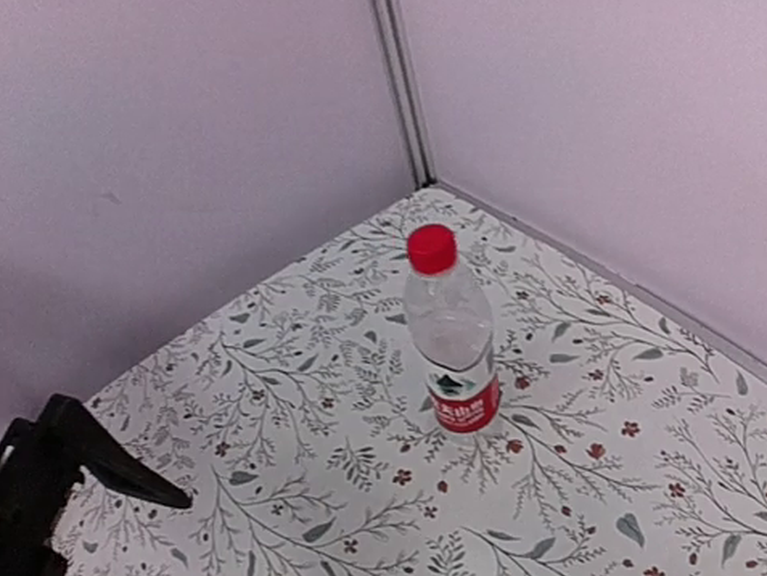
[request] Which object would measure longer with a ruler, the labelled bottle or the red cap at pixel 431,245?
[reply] the labelled bottle
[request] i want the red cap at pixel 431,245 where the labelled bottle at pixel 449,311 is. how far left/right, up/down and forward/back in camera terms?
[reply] 11 mm to the right; 39 mm down; 35 mm forward
